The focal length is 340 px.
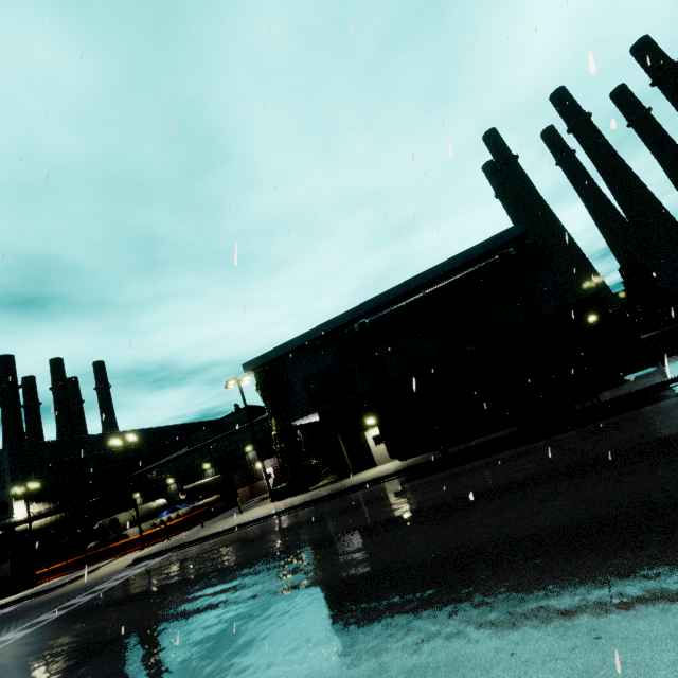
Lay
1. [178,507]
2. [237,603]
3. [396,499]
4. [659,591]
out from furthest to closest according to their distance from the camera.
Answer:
[178,507] → [396,499] → [237,603] → [659,591]

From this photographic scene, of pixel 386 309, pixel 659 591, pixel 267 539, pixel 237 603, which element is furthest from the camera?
pixel 386 309

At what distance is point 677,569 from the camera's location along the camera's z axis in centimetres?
413

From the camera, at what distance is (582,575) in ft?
15.4

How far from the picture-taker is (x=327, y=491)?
2069cm

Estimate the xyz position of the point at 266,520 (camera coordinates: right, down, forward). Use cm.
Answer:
(-427, 1069, 1995)

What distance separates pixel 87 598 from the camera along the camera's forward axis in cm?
1770

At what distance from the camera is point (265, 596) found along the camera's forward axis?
27.5 ft

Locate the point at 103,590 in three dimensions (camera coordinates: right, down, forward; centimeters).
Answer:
(-1256, 1341, 1806)

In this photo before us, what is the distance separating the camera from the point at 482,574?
5.66m

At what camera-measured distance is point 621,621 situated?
371cm

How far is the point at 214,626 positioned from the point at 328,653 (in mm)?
4190

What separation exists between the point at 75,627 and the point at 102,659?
6.25 metres

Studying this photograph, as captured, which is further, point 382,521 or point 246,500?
point 246,500

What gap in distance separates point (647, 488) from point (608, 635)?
4064 mm

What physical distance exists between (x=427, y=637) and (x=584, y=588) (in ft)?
7.11

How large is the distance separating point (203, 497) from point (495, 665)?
4208cm

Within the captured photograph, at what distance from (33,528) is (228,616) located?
147ft

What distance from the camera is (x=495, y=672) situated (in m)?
3.68

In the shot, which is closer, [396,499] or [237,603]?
[237,603]

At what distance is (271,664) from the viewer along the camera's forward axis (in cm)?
542

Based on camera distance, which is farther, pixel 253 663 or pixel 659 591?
pixel 253 663

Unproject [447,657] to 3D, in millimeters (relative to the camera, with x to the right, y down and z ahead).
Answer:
(1331, 3903, 4156)
